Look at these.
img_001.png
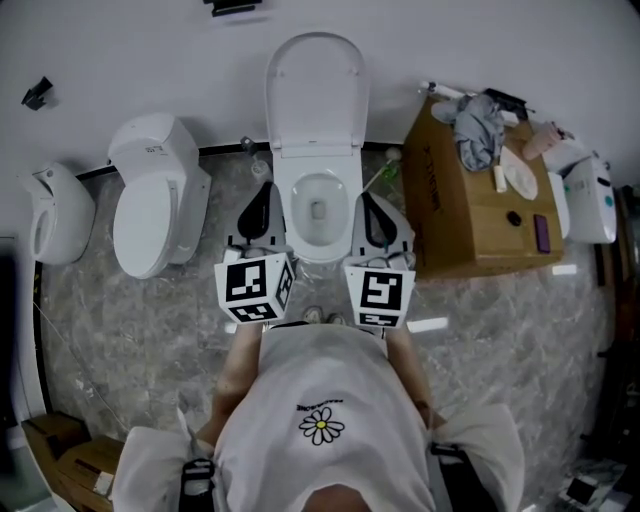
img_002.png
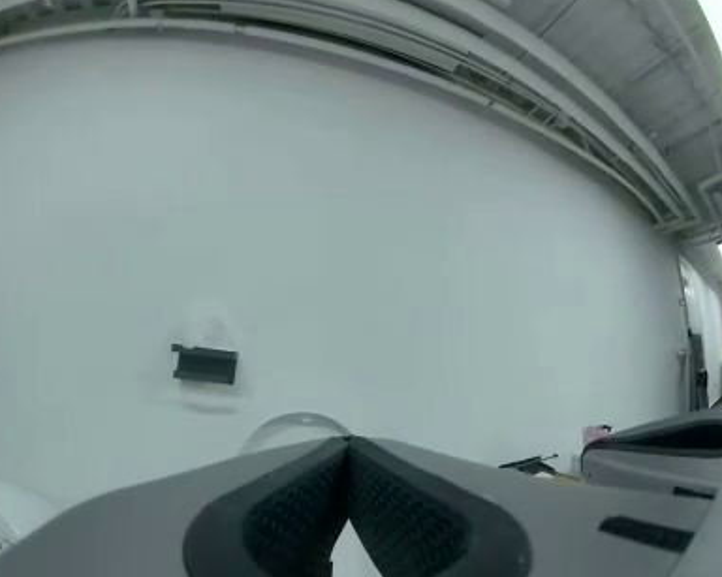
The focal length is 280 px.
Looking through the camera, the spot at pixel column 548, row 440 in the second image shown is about 41.5 inches away.
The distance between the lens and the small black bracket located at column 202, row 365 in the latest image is 27.7 inches.
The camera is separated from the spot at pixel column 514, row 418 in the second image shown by 40.1 inches.
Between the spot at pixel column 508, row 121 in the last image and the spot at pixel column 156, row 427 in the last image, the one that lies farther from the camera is the spot at pixel column 508, row 121 in the last image.
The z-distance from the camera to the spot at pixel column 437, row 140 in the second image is 49.0 inches.
